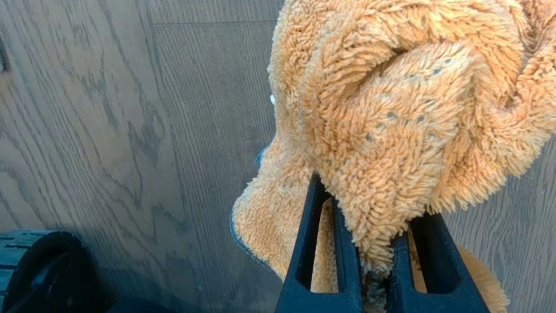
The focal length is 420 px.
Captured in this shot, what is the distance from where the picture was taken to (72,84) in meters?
0.444

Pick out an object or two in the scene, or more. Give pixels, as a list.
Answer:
- fluffy orange cloth (427, 84)

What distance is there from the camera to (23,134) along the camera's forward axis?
0.475 m

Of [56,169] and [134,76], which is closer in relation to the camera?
[134,76]

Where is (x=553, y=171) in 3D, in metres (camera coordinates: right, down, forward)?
(0.292, 0.015, 0.408)

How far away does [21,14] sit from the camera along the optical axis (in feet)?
1.391

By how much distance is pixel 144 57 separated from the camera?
423 mm

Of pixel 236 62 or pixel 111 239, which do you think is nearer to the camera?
pixel 236 62

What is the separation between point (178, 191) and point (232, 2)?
20.9 cm

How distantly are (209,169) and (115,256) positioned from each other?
0.574 ft

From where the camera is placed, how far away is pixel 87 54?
1.411 feet

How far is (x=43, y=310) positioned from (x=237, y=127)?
0.268 meters

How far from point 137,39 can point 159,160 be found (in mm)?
124

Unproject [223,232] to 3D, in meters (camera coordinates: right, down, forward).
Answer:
(-0.063, 0.087, 0.490)

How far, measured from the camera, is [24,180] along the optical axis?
0.498 meters

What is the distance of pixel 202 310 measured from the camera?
0.540 m

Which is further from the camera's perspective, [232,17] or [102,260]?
[102,260]

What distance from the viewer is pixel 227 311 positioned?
536 mm
